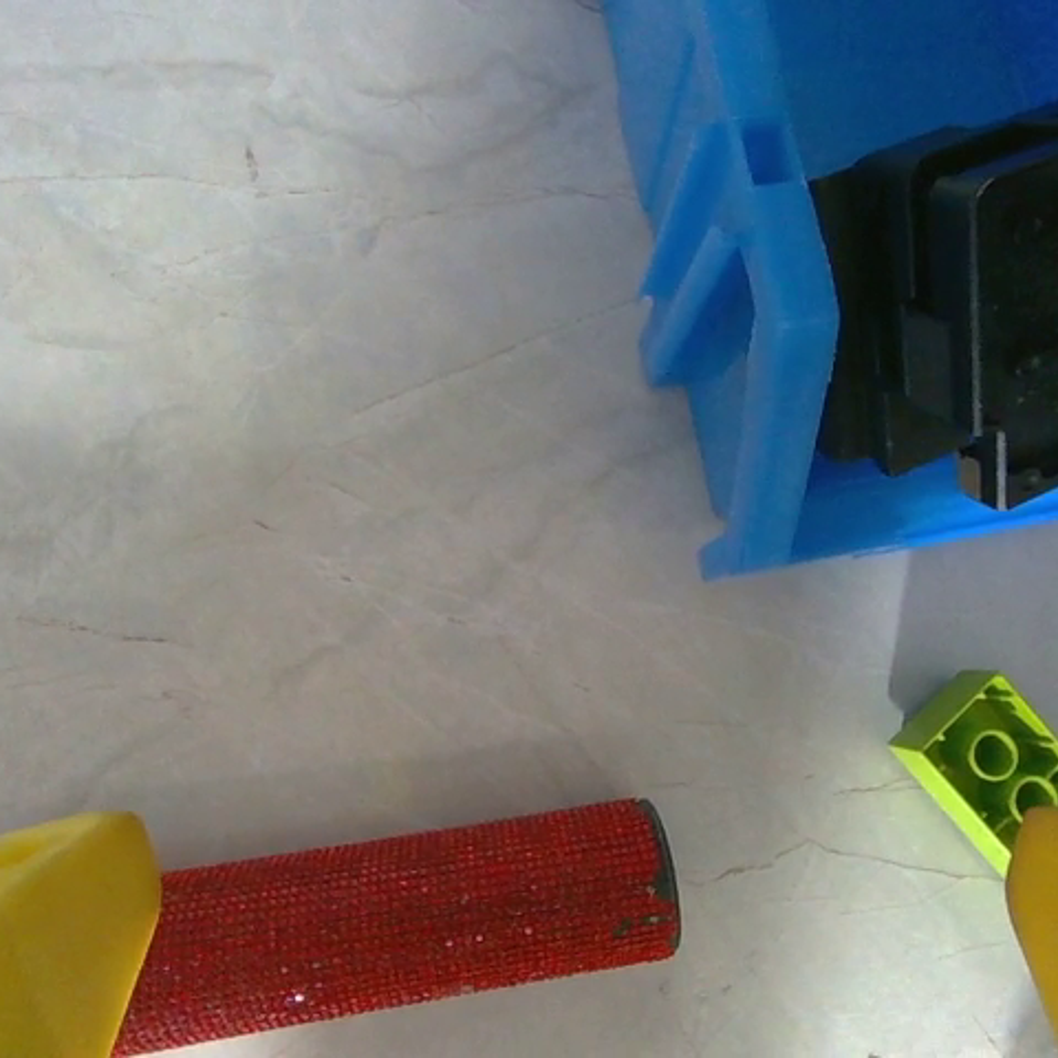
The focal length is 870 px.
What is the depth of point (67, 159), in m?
0.25
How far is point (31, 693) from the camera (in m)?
0.23
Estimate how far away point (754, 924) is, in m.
0.23
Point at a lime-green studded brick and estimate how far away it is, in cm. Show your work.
Pixel: (1001, 761)
Edge pixels: (952, 823), (1053, 734)
Span in the image = √((1053 − 952)² + (823 − 734)²) = 135 px
Real span ≈ 3.6 cm
Depth = focal length × real span ÷ span in the image = 870 × 3.6 ÷ 135 = 23.2 cm
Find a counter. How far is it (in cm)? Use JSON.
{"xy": [212, 441], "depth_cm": 24.1}
